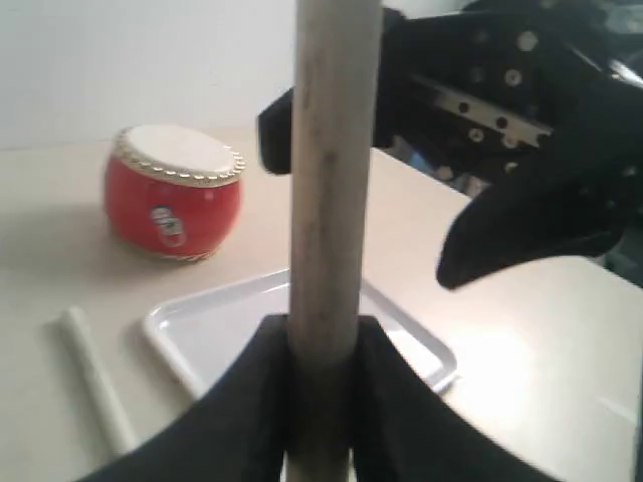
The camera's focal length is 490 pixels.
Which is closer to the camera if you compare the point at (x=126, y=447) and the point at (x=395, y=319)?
The point at (x=126, y=447).
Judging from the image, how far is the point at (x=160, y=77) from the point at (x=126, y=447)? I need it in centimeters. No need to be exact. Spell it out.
Fifty-five centimetres.
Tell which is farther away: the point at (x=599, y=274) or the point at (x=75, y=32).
The point at (x=599, y=274).
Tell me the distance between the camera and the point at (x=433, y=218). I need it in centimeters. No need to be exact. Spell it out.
Eighty-one centimetres.
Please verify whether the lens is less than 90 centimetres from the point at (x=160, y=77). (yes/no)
Yes.
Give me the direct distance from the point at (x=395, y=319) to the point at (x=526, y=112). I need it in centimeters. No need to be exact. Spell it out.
Thirty-seven centimetres.
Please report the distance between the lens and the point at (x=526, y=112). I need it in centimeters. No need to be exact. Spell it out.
Nineteen centimetres.
